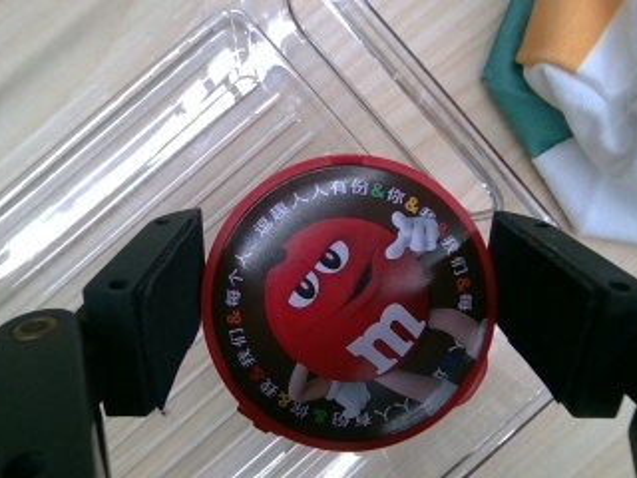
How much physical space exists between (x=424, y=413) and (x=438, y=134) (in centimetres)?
12.3

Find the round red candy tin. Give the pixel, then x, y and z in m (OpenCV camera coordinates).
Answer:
(347, 299), at (0.005, 0.011, 0.081)

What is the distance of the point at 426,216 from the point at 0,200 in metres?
0.172

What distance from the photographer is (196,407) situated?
0.170 m

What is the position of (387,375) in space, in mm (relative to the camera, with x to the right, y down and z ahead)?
(13, 26, 82)

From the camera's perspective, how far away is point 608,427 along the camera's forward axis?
0.176 meters

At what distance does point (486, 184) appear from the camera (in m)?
0.175

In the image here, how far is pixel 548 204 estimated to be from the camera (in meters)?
0.176

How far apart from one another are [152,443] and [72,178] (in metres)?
0.110

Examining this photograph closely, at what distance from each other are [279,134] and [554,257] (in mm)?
119

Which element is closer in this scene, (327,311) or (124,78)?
(327,311)

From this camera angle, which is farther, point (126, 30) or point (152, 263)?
point (126, 30)

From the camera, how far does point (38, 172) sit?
0.171 metres

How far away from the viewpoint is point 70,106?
171mm

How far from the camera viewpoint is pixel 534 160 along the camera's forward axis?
6.62 inches

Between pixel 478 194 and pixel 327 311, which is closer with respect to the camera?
pixel 327 311

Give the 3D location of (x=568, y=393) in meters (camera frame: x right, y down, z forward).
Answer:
(0.045, 0.027, 0.077)

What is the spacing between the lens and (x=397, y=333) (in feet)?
0.268
